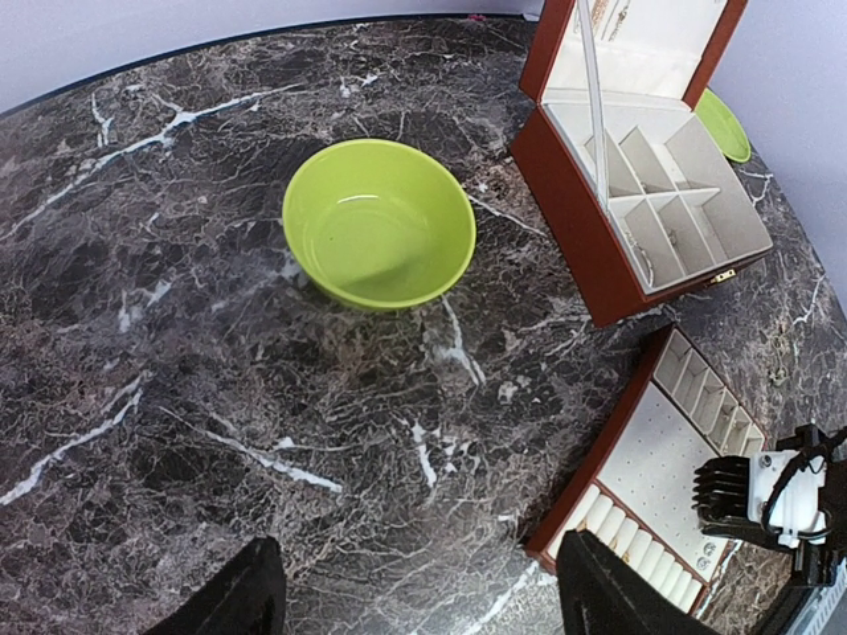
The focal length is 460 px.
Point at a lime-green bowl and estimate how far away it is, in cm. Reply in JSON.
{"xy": [377, 218], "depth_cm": 29.8}
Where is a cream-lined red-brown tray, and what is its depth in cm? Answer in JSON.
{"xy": [678, 417], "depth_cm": 29.5}
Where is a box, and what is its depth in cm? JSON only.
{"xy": [678, 225], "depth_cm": 36.9}
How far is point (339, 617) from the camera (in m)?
0.22
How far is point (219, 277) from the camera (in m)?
0.27
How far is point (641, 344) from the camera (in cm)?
33.6
